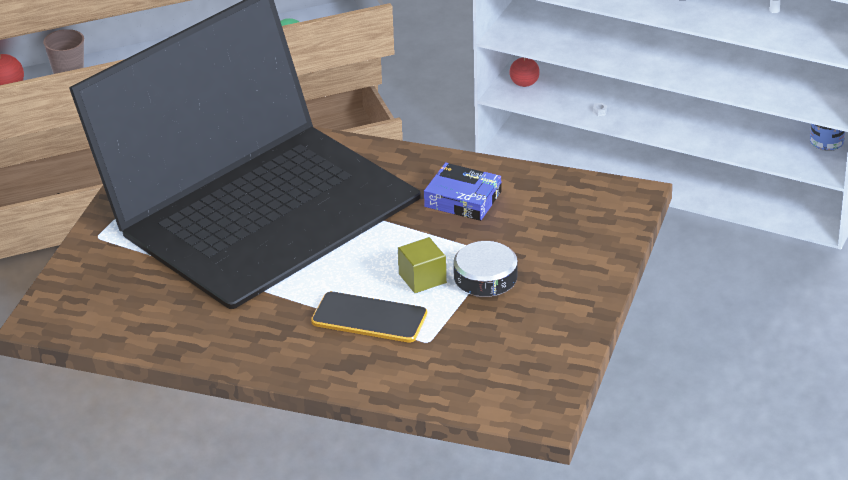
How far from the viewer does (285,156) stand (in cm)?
329.3

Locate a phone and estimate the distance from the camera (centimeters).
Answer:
(369, 316), 300.7 centimeters

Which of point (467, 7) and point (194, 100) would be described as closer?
point (194, 100)

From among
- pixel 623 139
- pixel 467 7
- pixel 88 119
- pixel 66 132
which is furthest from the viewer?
pixel 467 7

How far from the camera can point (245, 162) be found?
328.4 cm

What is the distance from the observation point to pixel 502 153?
4690mm

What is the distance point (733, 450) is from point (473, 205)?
1022 millimetres

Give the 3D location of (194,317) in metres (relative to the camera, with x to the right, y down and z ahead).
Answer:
(-0.303, 0.102, 3.029)

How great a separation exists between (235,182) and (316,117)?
1.356 metres

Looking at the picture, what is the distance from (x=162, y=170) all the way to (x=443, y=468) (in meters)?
0.994

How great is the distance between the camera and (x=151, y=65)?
3.161 meters

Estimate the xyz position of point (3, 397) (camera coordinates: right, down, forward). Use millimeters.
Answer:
(-759, 284, 4141)

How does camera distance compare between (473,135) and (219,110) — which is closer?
(219,110)

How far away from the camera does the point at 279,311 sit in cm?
303.4

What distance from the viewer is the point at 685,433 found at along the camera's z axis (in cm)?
401.4

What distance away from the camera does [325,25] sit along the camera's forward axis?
423.7cm

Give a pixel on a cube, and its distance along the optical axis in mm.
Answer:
(422, 265), 3031 mm

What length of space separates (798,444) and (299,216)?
3.987 ft

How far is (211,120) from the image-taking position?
323.7 centimetres
